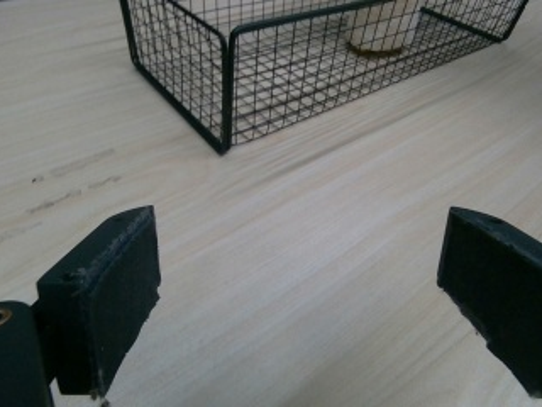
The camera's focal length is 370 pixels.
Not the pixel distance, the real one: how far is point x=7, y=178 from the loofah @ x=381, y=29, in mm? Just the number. 330
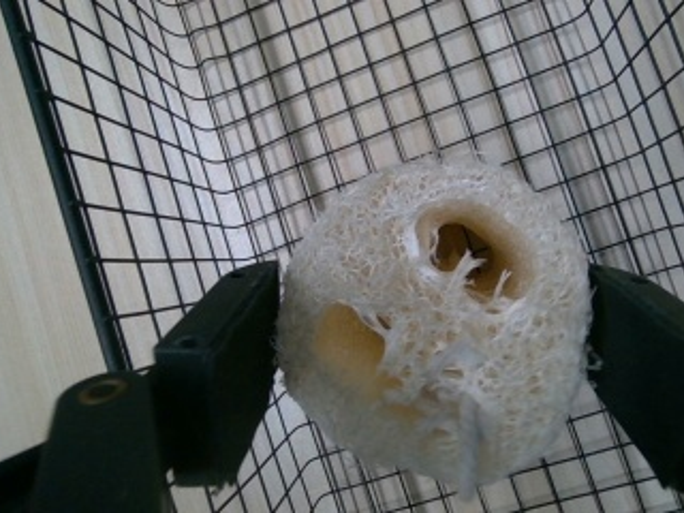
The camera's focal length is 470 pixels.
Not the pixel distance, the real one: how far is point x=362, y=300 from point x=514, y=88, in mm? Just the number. 120
